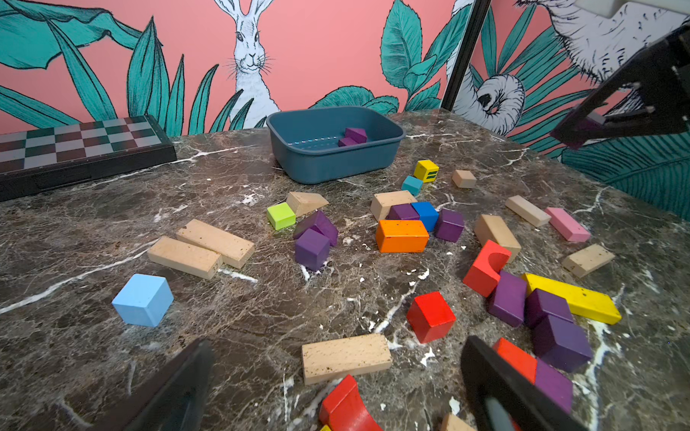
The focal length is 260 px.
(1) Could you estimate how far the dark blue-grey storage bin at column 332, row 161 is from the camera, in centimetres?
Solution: The camera is 41.1 cm from the dark blue-grey storage bin at column 332, row 161.
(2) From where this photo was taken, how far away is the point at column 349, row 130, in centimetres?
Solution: That's 53.7 cm.
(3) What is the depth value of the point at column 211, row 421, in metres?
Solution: About 0.185 m from the camera.
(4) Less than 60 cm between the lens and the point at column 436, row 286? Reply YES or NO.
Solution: YES.
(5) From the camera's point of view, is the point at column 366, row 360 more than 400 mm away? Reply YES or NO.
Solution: NO.
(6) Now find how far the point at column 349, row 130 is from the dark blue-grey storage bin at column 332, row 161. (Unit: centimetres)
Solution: They're about 15.6 cm apart.
